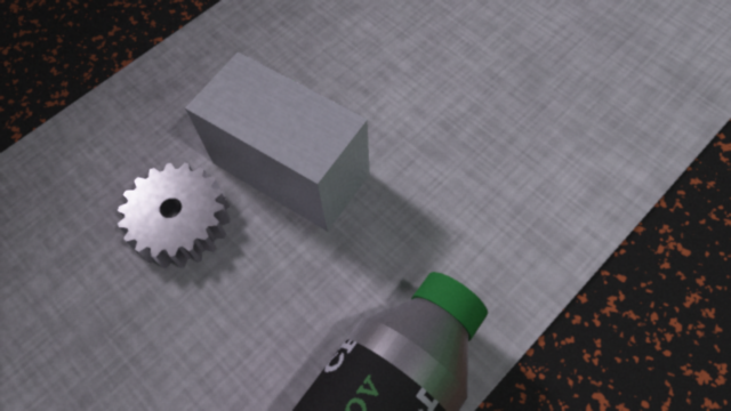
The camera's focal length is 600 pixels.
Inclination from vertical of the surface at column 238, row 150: 0 deg
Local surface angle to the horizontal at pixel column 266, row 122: 0 deg
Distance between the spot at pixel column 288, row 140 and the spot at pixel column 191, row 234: 6.7 cm
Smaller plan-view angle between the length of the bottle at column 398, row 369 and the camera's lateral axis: 53 deg
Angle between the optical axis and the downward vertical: 27 deg
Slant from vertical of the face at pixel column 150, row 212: 90 deg
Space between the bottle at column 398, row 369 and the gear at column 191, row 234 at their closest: 8.6 cm
